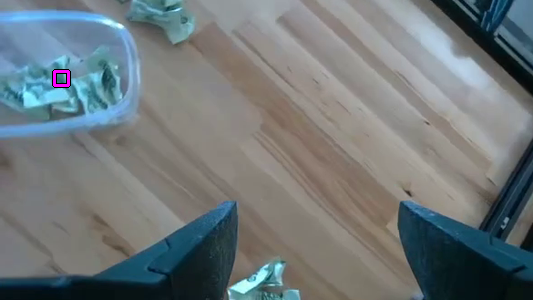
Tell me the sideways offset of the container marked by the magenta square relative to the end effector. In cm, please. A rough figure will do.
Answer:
left 23 centimeters
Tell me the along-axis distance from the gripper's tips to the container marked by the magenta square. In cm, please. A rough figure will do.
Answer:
18 centimeters
